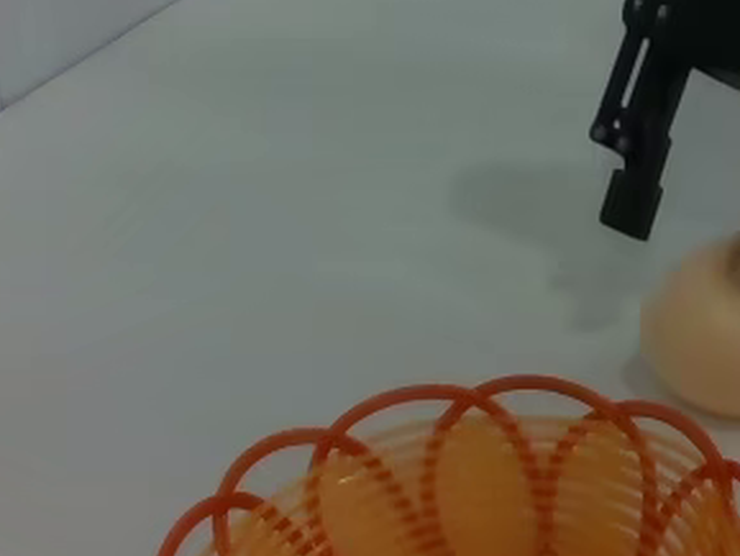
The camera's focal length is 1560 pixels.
Measured from the camera, the surface at (x=213, y=213) is fifty-eight centimetres away.
Measured from the camera, the surface at (x=167, y=65) is seventy-two centimetres away.
Measured from the camera, the surface at (x=574, y=547) is thirty-nine centimetres away.
Measured from the camera, the surface at (x=462, y=318) is fifty-one centimetres away.
Measured from the camera, the surface at (x=329, y=393) is forty-eight centimetres away.
